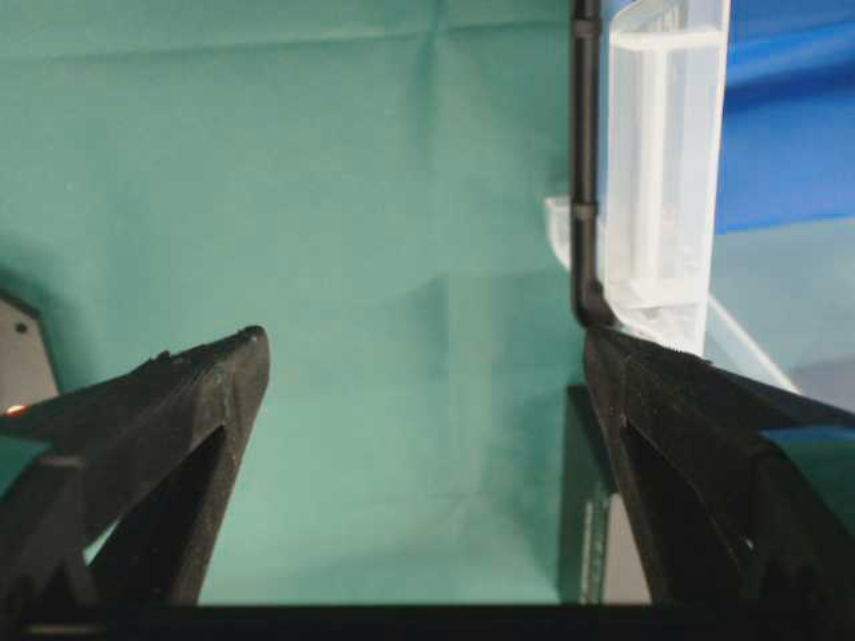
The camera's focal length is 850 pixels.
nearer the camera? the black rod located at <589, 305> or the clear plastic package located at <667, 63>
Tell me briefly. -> The clear plastic package sits closer.
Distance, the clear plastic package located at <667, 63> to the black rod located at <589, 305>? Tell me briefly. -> They're about 4 inches apart.
